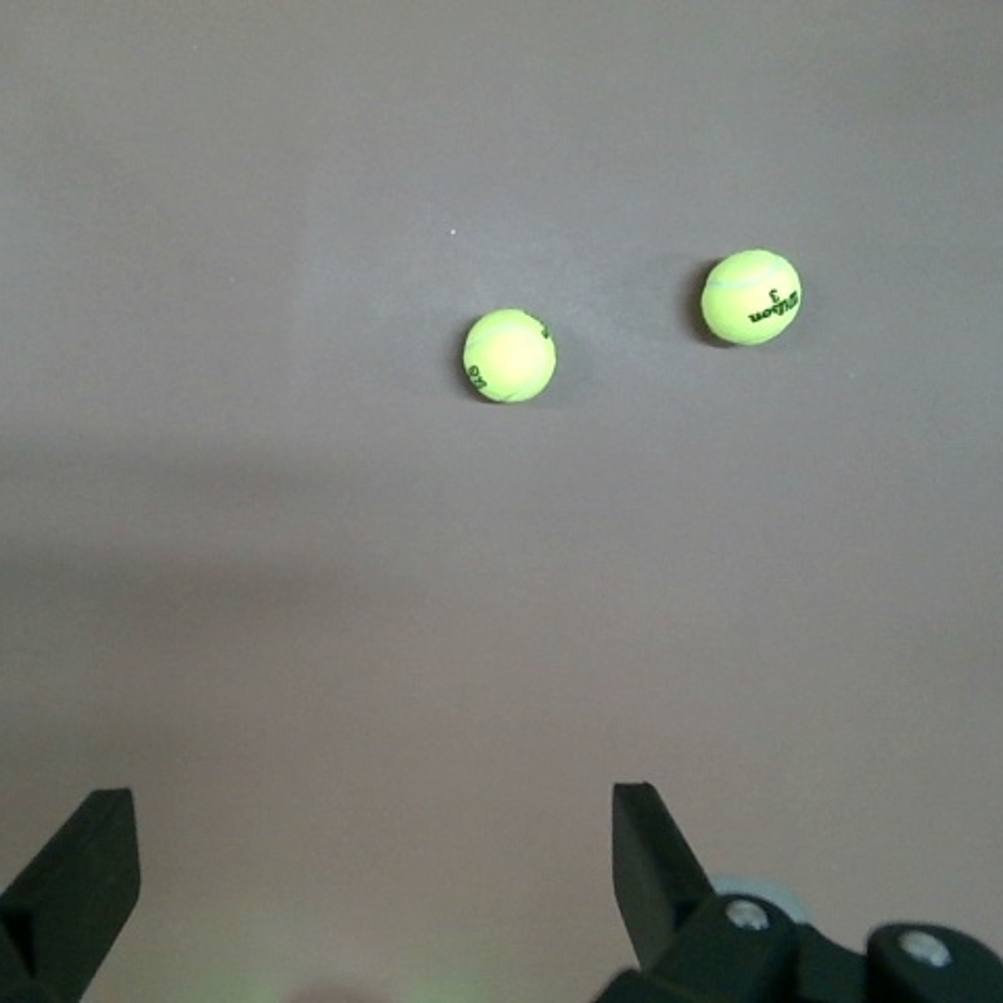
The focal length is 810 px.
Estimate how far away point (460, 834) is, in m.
0.690
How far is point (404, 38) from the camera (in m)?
0.588
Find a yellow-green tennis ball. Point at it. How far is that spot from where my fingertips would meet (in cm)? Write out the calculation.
Where the fingertips would meet: at (376, 799), depth ≈ 16.4 cm
Yellow-green tennis ball: at (751, 293), depth ≈ 57.6 cm
Ahead = object depth - fingertip depth = 57.6 - 16.4 = 41.2 cm
Right of the fingertips ≈ 24.1 cm
Down from the fingertips ≈ -21.1 cm
Distance = sqrt(ahead^2 + right^2 + down^2) = sqrt(41.2^2 + 24.1^2 + (-21.1)^2) = 52.2 cm
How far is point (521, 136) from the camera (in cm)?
60.3
